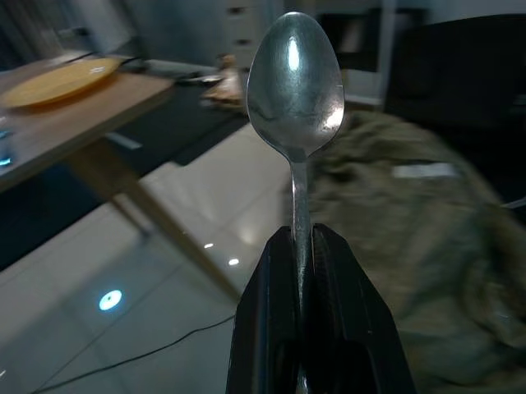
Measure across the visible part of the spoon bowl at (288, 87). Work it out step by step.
Actual size ≈ 4.0 cm
Edge pixels: (246, 87), (343, 87)
Apparent size = 343 - 246 = 97 px
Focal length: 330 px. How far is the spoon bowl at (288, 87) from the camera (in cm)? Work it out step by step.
Depth = focal length · actual size / apparent size = 330 · 4.0 / 97 = 13.6 cm
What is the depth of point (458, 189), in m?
0.548
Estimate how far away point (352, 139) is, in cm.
68.6
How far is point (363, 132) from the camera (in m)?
0.680
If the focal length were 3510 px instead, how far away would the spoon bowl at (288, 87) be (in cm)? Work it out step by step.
Depth = focal length · actual size / apparent size = 3510 · 4.0 / 97 = 144.7 cm
